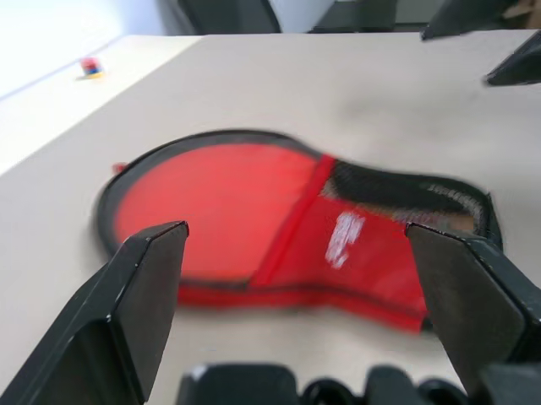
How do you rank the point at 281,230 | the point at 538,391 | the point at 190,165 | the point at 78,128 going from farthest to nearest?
the point at 78,128
the point at 190,165
the point at 281,230
the point at 538,391

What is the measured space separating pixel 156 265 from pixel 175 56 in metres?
0.562

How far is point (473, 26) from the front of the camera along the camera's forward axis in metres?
0.209

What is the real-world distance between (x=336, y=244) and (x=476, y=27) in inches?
6.53

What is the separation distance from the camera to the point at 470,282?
0.073 m

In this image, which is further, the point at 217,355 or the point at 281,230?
the point at 281,230

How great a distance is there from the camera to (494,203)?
229mm

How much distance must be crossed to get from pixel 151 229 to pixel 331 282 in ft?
0.399

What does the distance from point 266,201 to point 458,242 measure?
7.07 inches

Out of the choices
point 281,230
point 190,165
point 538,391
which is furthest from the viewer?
point 190,165

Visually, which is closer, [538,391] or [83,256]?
[538,391]

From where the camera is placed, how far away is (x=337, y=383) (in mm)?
61

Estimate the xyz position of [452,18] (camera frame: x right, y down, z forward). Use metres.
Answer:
(0.115, -0.118, 0.207)

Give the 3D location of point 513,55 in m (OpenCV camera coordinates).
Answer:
(0.113, -0.070, 0.153)

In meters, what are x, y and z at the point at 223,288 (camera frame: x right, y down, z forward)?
(-0.027, 0.049, 0.193)

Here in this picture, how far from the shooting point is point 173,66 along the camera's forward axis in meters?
0.520

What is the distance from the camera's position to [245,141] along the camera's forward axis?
31.6 cm

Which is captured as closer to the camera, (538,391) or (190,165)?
(538,391)

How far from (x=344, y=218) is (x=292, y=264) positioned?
0.049 metres

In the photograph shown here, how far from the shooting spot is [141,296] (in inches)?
2.68

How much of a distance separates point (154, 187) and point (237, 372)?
24.3 centimetres

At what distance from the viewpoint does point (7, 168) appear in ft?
1.095

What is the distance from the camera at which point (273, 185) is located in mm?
265
